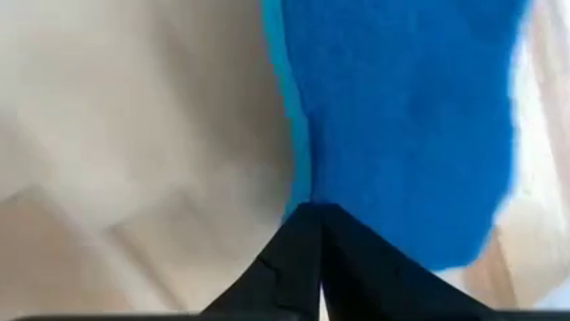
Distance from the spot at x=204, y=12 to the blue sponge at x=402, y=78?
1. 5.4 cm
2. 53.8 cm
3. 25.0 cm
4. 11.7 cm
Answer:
1
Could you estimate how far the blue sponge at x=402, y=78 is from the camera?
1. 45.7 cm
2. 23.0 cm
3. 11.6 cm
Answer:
3
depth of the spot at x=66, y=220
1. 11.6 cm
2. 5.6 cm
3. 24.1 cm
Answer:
1
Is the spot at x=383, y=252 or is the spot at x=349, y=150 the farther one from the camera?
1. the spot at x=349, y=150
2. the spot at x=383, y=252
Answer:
1
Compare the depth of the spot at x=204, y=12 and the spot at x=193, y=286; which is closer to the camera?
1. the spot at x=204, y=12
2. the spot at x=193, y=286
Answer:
1
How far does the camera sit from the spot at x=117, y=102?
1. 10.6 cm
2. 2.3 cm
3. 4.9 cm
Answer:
1
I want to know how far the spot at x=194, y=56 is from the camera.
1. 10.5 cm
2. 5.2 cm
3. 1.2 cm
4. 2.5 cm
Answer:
1
